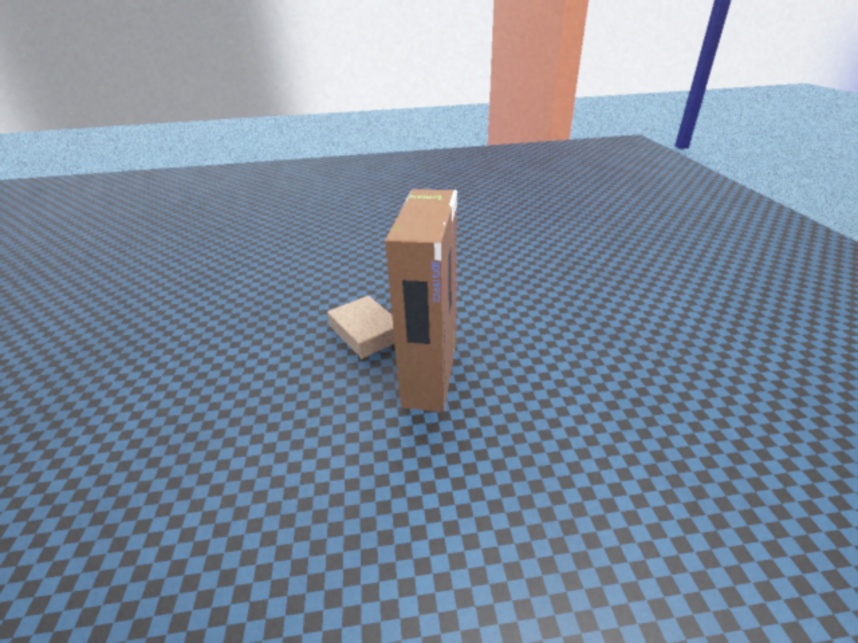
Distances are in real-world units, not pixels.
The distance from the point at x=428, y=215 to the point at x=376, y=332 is 0.120 meters.
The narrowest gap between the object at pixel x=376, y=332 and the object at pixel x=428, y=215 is 0.013 meters.
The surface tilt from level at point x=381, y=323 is 1 deg.
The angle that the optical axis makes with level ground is 36 deg.
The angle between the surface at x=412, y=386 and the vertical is 0 deg.
